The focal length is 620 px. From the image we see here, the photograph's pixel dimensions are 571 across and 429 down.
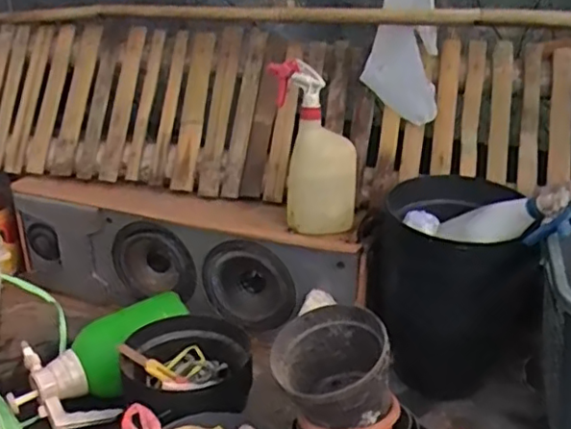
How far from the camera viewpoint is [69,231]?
1.129 meters

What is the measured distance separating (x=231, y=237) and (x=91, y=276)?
12.07 inches

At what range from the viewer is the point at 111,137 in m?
1.176

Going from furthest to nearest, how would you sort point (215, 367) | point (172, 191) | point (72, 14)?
1. point (72, 14)
2. point (172, 191)
3. point (215, 367)

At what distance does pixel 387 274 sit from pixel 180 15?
2.259ft

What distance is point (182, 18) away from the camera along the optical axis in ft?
4.125

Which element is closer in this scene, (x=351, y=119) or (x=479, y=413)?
(x=479, y=413)

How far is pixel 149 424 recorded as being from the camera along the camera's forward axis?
2.317 ft

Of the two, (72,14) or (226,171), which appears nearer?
(226,171)

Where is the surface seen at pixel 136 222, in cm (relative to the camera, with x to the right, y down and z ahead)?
(-26.2, 1.4, 107.7)

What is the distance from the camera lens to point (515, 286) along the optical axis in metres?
0.899

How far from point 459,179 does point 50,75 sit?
0.926 metres

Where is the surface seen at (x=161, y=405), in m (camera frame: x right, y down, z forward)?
(-0.148, 0.228, 0.734)

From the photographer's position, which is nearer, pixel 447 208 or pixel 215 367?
pixel 215 367

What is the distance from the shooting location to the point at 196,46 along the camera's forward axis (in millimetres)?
1238

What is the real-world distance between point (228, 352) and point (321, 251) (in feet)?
0.725

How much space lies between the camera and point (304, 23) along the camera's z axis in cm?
117.4

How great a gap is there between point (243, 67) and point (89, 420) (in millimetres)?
681

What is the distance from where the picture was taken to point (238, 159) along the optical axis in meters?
1.128

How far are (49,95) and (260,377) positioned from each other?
0.806 meters

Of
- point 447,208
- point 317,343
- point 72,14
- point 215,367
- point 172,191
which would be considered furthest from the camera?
point 72,14

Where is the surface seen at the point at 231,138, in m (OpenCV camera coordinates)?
(-0.102, -0.143, 1.150)

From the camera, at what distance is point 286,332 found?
0.715m
